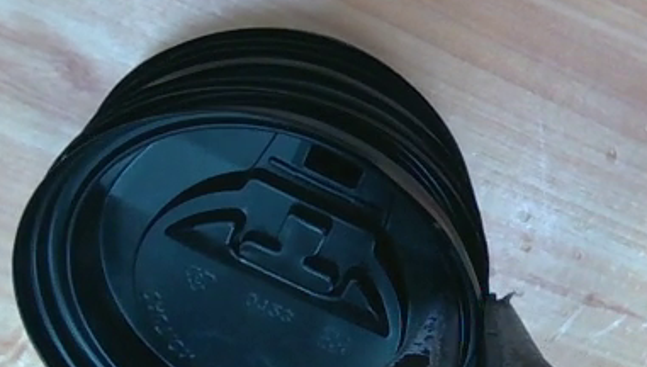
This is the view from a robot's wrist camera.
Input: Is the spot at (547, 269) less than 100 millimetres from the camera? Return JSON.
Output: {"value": false}
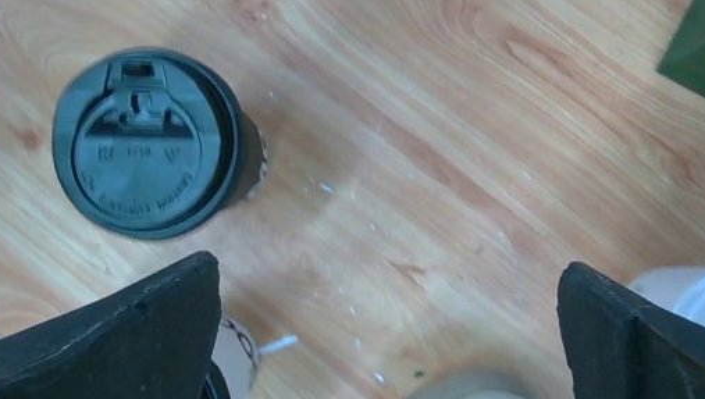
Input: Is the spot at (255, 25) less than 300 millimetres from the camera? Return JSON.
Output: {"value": false}
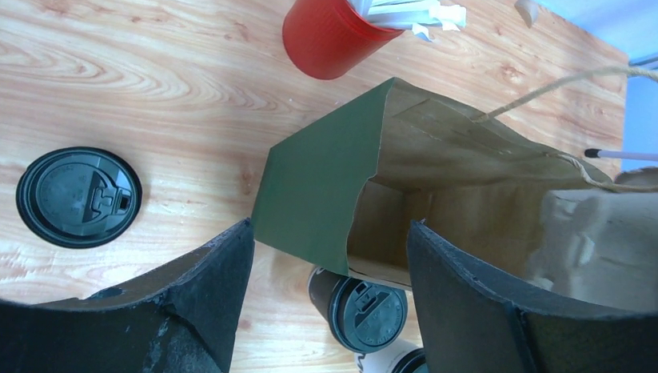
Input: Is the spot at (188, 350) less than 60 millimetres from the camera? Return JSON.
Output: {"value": false}
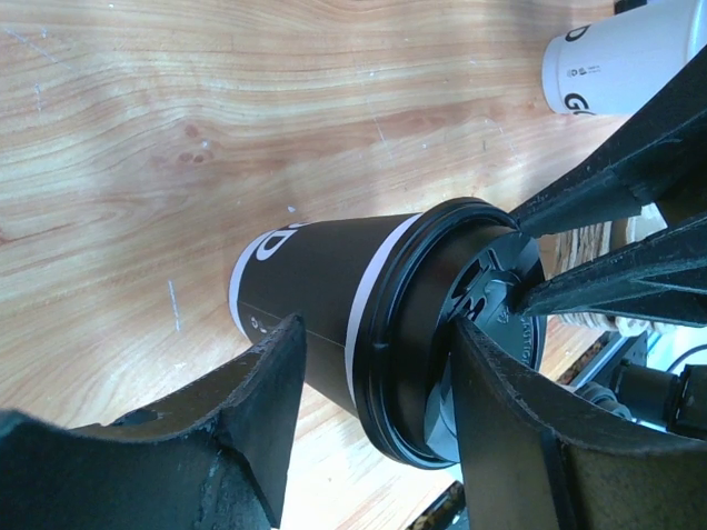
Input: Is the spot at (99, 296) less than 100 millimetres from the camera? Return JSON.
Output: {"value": false}
